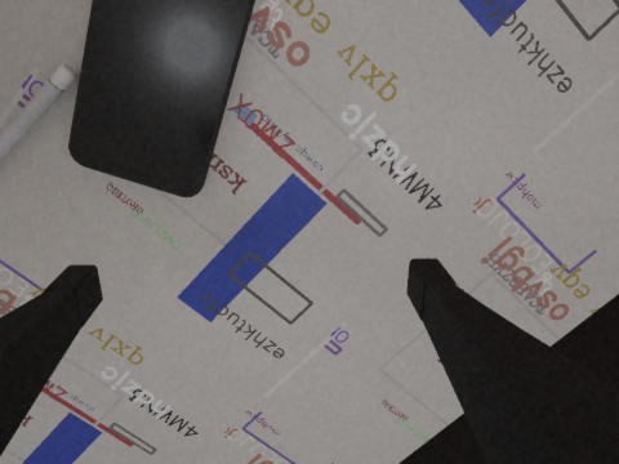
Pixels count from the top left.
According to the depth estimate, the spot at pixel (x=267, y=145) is 25.6 centimeters from the camera.
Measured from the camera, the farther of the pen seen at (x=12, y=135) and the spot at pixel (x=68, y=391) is the spot at pixel (x=68, y=391).
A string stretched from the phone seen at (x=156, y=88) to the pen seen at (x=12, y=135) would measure 8.4 centimeters.
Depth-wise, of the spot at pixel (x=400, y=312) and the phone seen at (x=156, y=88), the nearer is the phone seen at (x=156, y=88).
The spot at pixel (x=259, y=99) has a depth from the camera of 24.8 centimeters.
